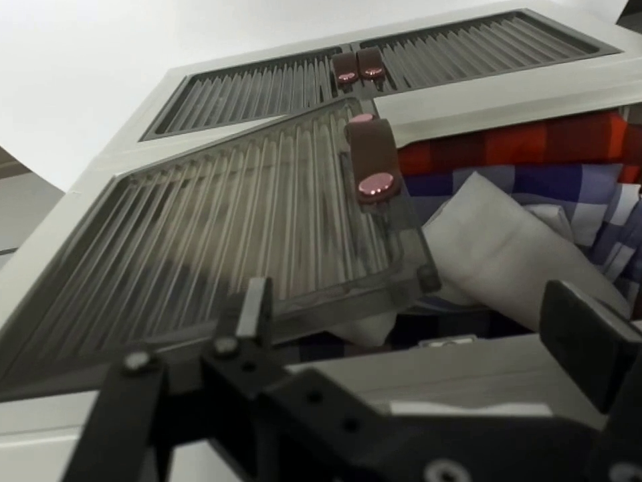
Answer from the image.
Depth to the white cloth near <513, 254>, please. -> about 33.7 cm
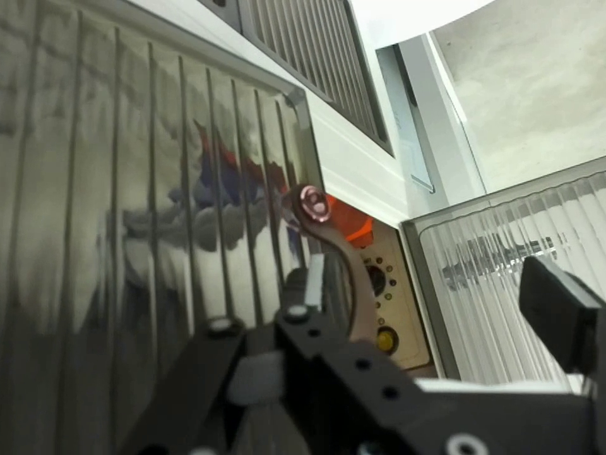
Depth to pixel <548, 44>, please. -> about 167.0 cm
